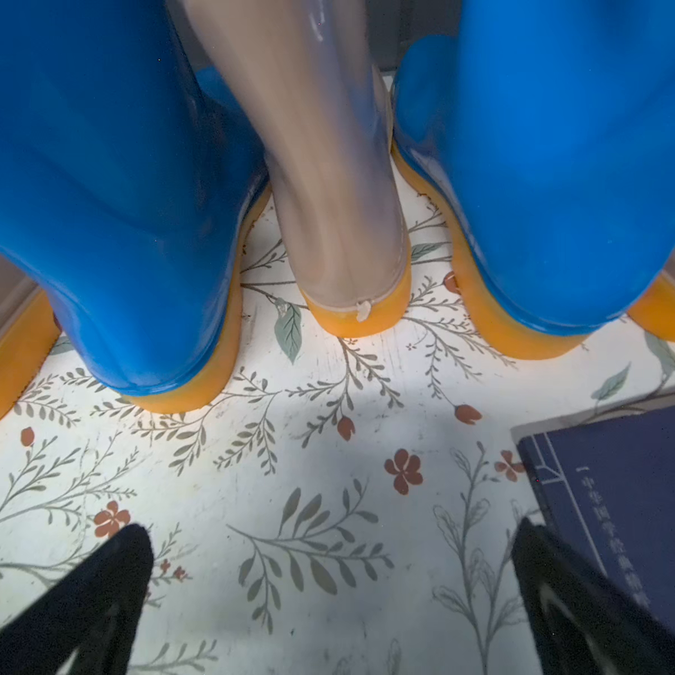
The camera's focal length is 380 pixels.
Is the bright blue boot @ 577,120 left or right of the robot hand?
Right, no doubt.
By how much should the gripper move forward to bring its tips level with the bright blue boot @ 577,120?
Close to 7.4 centimetres.
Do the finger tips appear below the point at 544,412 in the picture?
Yes.
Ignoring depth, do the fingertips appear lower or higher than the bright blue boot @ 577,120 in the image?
The fingertips are lower in the image.
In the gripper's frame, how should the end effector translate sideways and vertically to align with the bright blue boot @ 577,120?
Go 7.6 centimetres to the right and 9.0 centimetres up.
